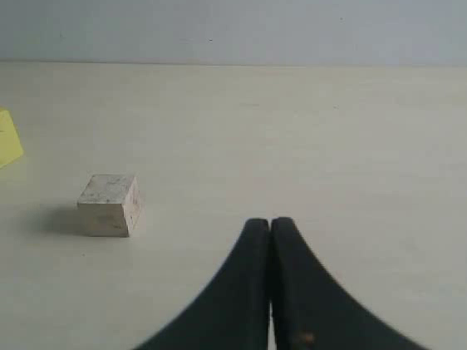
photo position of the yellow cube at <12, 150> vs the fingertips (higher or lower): higher
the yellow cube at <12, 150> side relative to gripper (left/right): left
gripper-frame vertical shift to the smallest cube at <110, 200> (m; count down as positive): 0.098
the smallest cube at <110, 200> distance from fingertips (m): 0.260
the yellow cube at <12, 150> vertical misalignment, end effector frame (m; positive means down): 0.102
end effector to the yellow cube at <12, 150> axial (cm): 32.2
